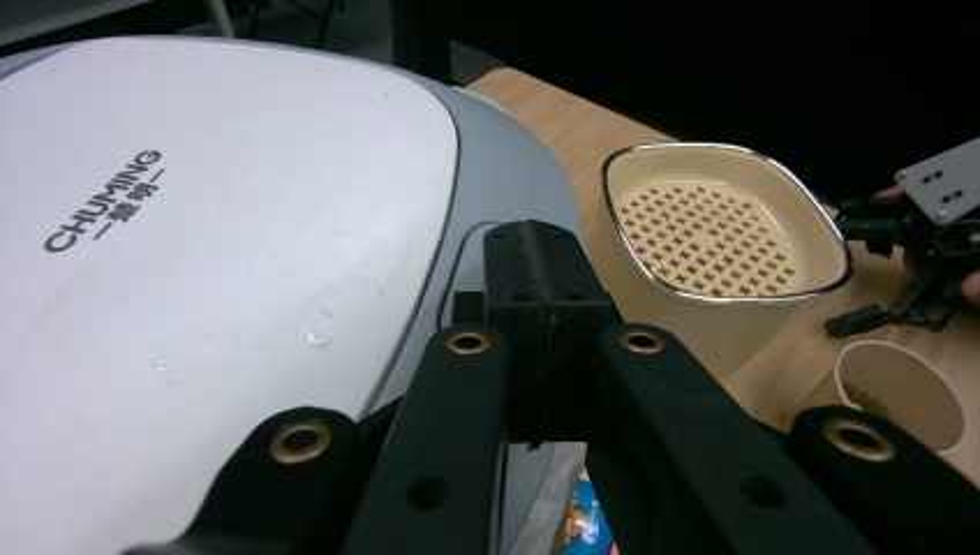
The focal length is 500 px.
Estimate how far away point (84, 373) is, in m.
0.10
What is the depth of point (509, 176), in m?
0.14
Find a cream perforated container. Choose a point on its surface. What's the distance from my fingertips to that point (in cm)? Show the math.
Where the fingertips would meet: at (535, 306), depth ~ 11.2 cm
Cream perforated container: at (719, 248), depth ~ 33.2 cm
Forward = object depth - fingertip depth = 33.2 - 11.2 = 22.0 cm
Right of the fingertips ~ 14.4 cm
Down from the fingertips ~ -2.5 cm
Total distance = sqrt(forward**2 + right**2 + down**2) = sqrt(22.0**2 + 14.4**2 + (-2.5)**2) = 26.4 cm
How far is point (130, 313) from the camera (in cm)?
10.3
